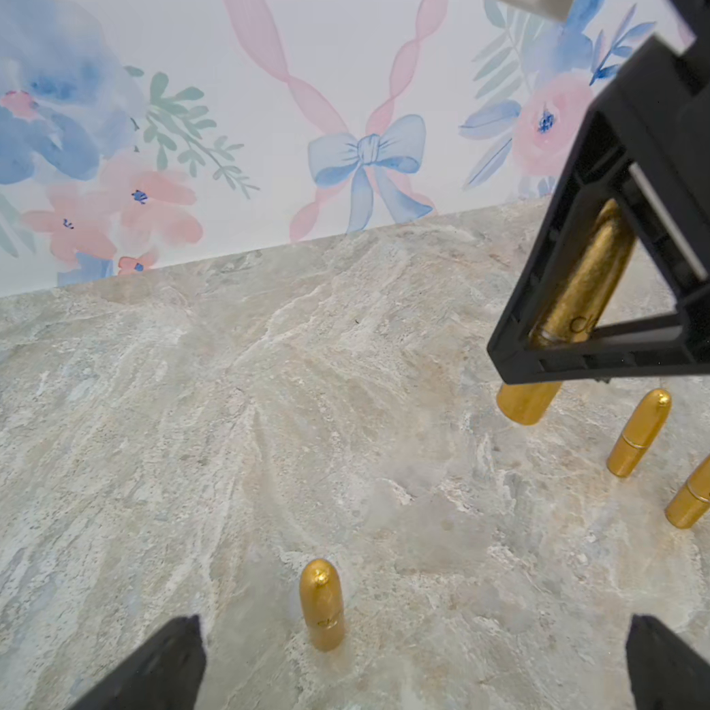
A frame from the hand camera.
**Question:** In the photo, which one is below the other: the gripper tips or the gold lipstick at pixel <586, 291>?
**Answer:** The gripper tips.

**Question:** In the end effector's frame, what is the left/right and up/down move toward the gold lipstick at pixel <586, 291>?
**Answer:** Right by 0.047 m; up by 0.049 m.

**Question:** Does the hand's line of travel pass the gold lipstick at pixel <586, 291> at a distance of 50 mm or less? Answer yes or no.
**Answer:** No.

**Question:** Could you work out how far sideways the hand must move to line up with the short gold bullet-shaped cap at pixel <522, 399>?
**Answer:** Right by 0.036 m.

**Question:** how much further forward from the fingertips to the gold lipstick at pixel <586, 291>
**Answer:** 0.061 m.

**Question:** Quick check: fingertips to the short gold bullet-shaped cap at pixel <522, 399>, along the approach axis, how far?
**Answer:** 0.072 m.

